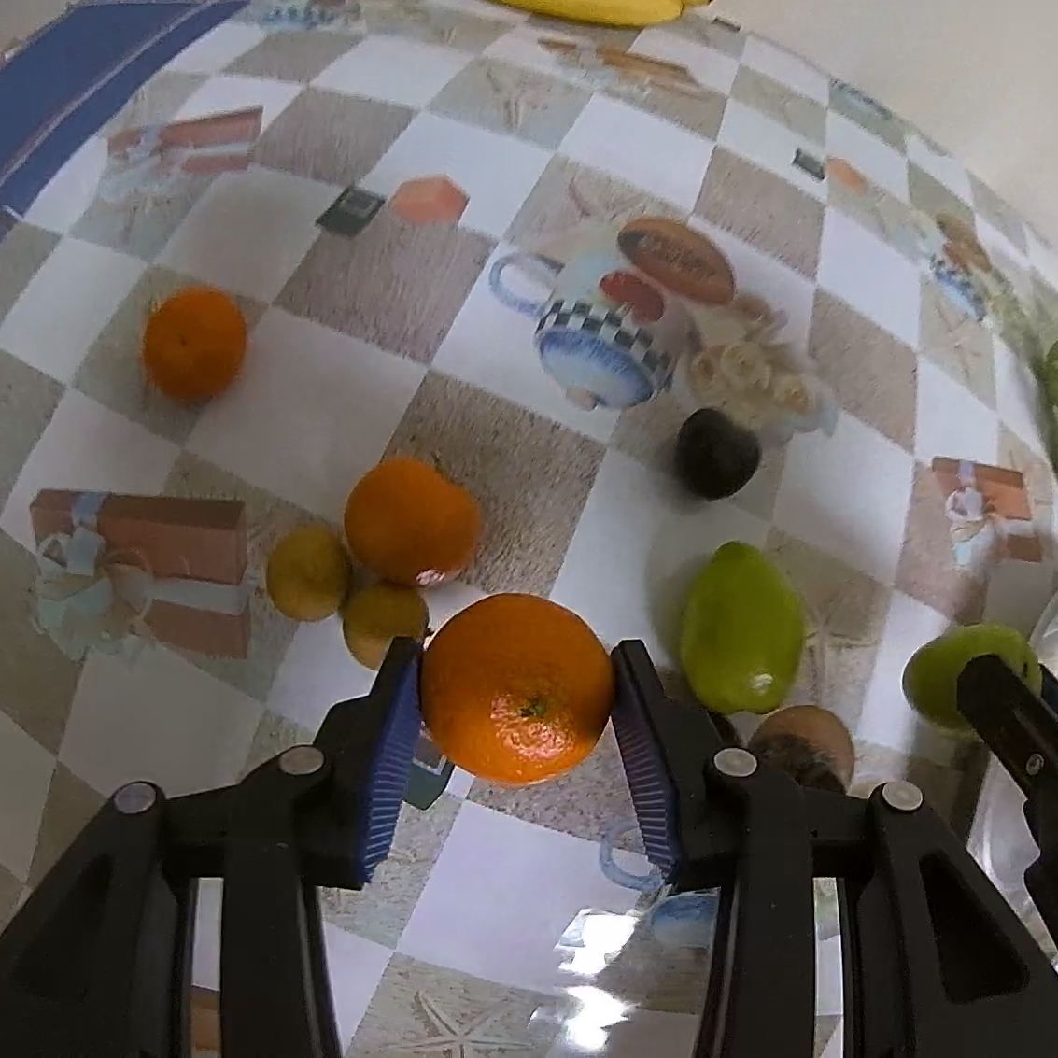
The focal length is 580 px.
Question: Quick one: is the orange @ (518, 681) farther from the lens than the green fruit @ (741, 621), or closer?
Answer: Closer

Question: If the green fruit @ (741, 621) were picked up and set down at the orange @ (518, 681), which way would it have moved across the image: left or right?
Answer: Left

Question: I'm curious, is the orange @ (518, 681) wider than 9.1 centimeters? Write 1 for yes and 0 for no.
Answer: 0

